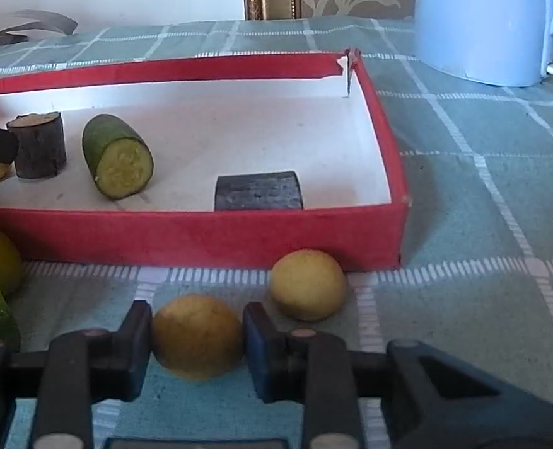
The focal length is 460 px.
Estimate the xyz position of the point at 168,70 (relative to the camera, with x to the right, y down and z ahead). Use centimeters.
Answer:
(-8.1, -11.8, 33.9)

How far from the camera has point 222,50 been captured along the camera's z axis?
1.543 feet

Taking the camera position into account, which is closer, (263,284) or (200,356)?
(200,356)

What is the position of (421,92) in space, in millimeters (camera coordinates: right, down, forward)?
(127, -109, 379)

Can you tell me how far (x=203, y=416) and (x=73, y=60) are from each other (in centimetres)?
47.0

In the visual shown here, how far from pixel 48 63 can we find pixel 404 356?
512mm

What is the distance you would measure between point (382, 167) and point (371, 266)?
0.060m

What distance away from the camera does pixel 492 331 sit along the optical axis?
0.577 ft

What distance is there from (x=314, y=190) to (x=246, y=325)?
13.8cm

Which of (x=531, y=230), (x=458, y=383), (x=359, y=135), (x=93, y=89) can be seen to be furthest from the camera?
(x=93, y=89)

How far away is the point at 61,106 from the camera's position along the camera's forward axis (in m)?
0.348

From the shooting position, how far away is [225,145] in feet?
0.956

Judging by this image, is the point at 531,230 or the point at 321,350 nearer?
the point at 321,350

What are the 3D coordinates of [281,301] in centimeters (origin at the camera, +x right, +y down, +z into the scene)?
(0.2, 2.9, 17.8)

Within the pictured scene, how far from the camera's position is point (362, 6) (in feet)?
2.179

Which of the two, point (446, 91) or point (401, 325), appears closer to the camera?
point (401, 325)

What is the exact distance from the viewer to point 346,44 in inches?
19.36

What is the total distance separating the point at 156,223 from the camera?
0.605 ft

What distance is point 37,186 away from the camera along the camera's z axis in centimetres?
25.7

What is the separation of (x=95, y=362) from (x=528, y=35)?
1.500ft

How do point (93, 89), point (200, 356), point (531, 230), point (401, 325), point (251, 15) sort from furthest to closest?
point (251, 15) → point (93, 89) → point (531, 230) → point (401, 325) → point (200, 356)

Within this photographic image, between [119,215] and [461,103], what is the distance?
30.0 centimetres

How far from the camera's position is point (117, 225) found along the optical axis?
18.7cm
